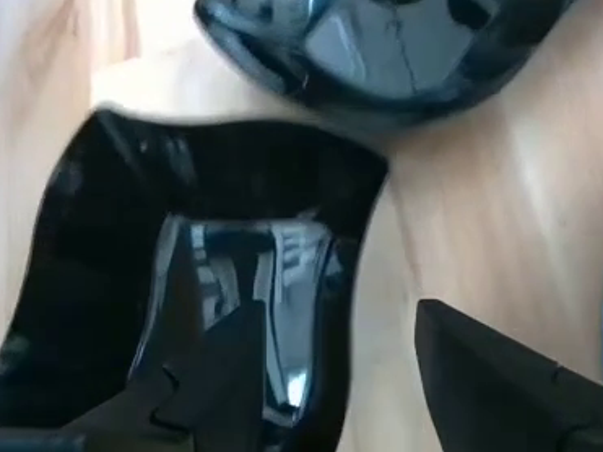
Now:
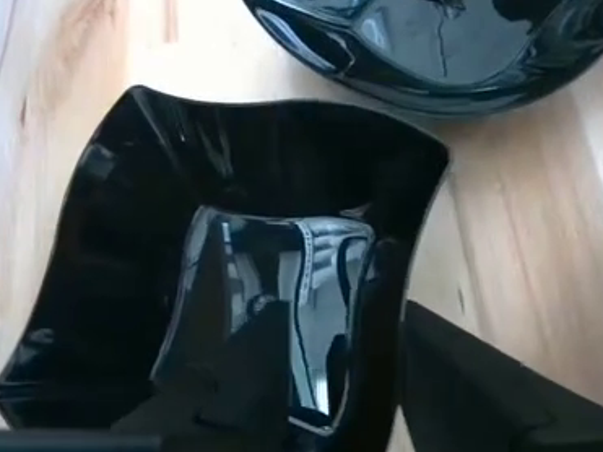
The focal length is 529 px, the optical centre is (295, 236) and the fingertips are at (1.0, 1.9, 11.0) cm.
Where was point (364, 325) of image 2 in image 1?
[324, 320]
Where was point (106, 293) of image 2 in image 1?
[79, 301]
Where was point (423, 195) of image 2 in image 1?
[367, 201]
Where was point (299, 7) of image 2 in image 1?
[254, 28]
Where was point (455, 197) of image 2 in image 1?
[398, 201]
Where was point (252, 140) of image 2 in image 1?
[213, 156]
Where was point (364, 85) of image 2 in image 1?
[316, 98]
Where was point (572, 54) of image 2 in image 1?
[497, 69]
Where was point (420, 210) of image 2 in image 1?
[365, 214]
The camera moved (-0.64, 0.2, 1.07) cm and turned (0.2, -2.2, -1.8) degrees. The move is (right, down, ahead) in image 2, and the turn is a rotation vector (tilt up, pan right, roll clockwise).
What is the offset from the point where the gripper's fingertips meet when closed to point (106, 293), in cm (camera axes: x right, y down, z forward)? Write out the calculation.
Same point in image 1: (79, 301)
Lens distortion: small
Without the rotation = (79, 301) rotated by (-0.2, 2.2, 1.8) degrees = (100, 295)
Disparity in x = 100 − 106 = -6 px, too small to triangulate
Depth ≈ 13.4 cm
Right of the camera = (x − centre x) × depth ÷ focal length = (106 − 295) × 13.4 ÷ 529 = -4.8 cm
Down from the camera = (y − centre y) × depth ÷ focal length = (293 − 236) × 13.4 ÷ 529 = 1.4 cm
Offset = (right, down, depth) − fingertips = (-4.8, 1.4, 13.4) − (1.0, 1.9, 11.0) = (-5.8, -0.5, 2.4) cm
Between the fingers? no
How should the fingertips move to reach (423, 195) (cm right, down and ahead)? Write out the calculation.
Same point in image 1: (367, 201)
Lens distortion: small
Without the rotation = (367, 201) rotated by (-0.2, 2.2, 1.8) degrees = (389, 205)
Disparity in x = 389 − 423 = -34 px
Pixels from centre = 389 − 295 = 94 px
Depth = (focal length × move right − pixels from centre × move ahead) ÷ disparity = (529 × (-0.64) − 94 × 1.07) ÷ (-34) = (-338.56 − 100.58) ÷ (-34) = -439.14 ÷ (-34) = 12.9 cm
Right of the camera = (x − centre x) × depth ÷ focal length = (423 − 295) × 12.9 ÷ 529 = 3.1 cm
Down from the camera = (y − centre y) × depth ÷ focal length = (195 − 236) × 12.9 ÷ 529 = -1.0 cm
Offset = (right, down, depth) − fingertips = (3.1, -1.0, 12.9) − (1.0, 1.9, 11.0) = (2.1, -2.9, 1.9) cm
Between the fingers? no
